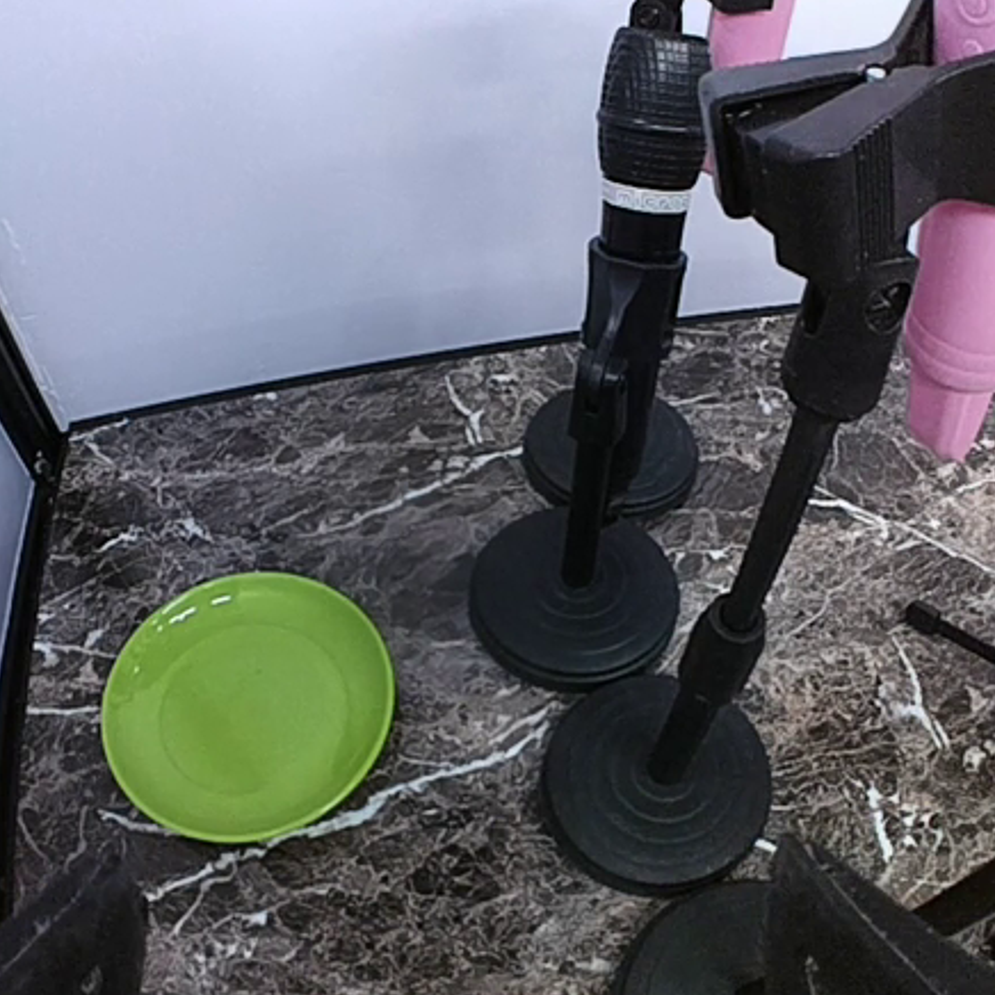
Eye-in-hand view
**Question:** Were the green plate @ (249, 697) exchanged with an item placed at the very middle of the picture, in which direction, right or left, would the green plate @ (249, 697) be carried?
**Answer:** right

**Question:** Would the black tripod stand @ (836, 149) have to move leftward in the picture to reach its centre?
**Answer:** yes

